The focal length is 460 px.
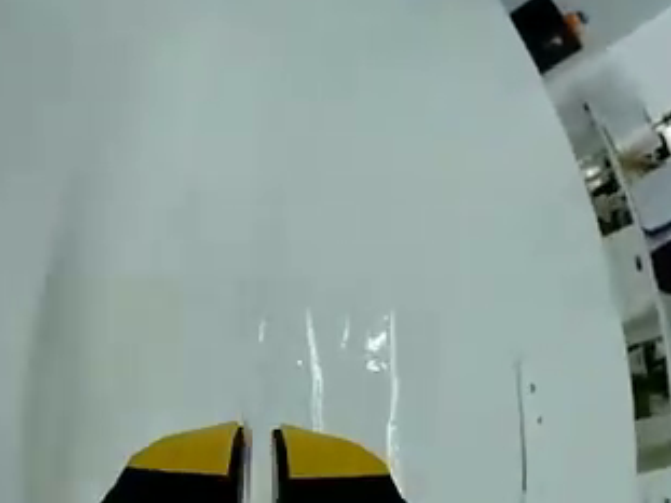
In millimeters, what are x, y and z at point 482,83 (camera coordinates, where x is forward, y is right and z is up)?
(635, 230, 246)

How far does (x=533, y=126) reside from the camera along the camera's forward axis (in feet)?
2.565

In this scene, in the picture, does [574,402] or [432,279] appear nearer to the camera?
[432,279]

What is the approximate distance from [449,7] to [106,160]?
71.9 cm

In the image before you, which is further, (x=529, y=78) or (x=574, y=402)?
(x=529, y=78)

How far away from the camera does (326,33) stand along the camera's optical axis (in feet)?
1.203

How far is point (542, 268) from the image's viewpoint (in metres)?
0.540

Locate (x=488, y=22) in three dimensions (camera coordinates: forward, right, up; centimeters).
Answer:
(90.7, 37.0, 50.3)

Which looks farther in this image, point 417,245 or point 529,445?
point 529,445

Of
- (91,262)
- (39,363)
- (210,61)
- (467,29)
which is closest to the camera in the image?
(39,363)

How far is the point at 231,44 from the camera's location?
0.903 feet

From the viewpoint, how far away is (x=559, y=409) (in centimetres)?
46.1

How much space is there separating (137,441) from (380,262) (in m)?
0.193

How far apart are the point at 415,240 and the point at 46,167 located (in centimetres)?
25.7

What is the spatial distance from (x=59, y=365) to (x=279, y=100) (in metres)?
0.214

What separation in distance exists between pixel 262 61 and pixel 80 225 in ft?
0.590

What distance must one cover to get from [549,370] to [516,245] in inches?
5.78

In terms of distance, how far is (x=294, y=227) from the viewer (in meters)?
0.259

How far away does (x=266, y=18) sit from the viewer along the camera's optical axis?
0.312m

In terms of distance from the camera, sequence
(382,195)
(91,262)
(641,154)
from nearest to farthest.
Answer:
1. (91,262)
2. (382,195)
3. (641,154)

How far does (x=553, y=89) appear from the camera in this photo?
247.6 cm

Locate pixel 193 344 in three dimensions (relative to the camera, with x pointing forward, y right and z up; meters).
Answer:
(0.192, -0.061, -0.042)

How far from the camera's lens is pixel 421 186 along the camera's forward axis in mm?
378
